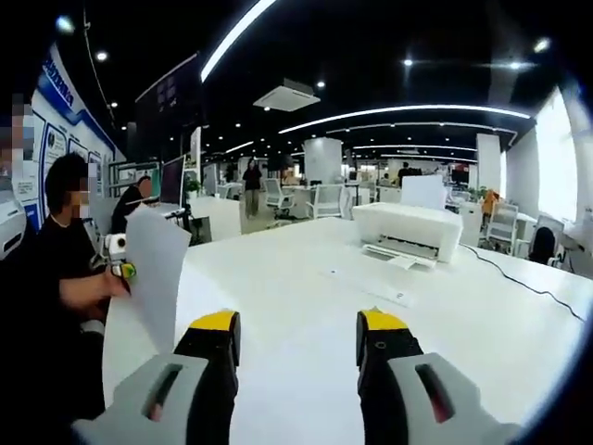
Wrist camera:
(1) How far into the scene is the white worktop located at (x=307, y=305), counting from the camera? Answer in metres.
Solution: About 0.39 m.
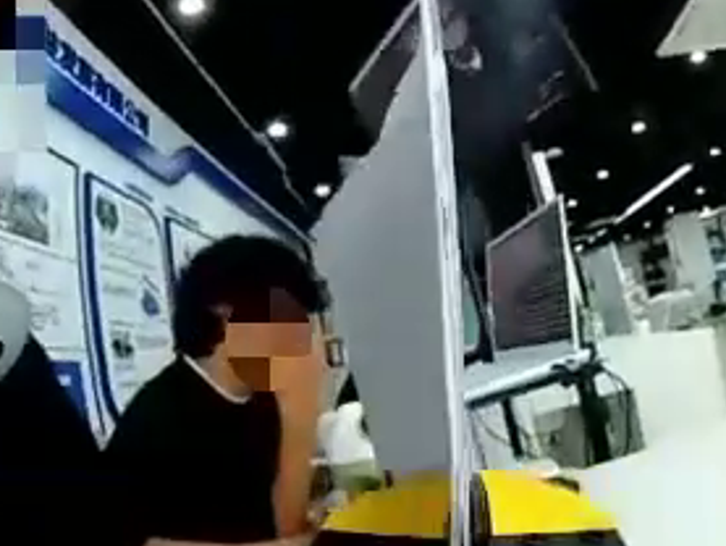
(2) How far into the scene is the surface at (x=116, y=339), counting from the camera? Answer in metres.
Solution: About 2.16 m.
